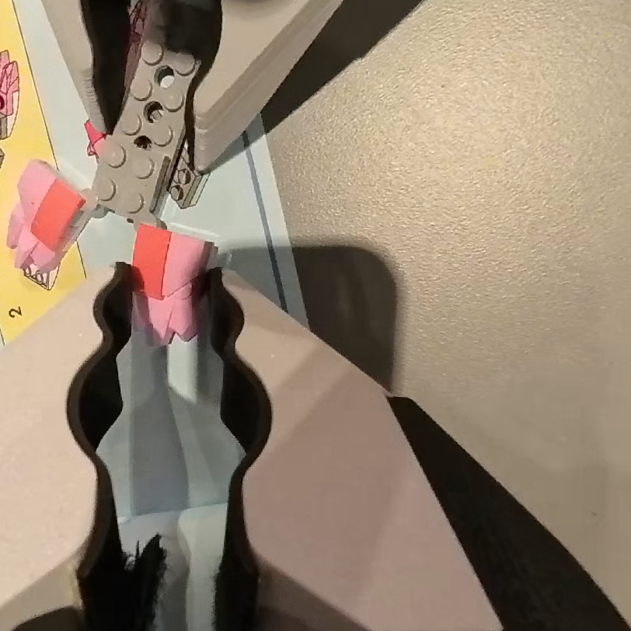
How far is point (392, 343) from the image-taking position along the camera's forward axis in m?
0.154

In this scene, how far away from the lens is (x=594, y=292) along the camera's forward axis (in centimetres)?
15.0

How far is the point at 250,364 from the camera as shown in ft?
0.335

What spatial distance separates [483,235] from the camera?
150 millimetres

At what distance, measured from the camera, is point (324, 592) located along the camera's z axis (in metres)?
0.069

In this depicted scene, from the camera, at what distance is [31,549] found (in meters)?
0.065

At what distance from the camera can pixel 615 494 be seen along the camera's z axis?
0.155 m

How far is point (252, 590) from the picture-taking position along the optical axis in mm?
70

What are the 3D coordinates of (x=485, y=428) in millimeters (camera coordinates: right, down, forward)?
(36, 27, 155)

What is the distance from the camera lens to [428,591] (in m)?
0.071
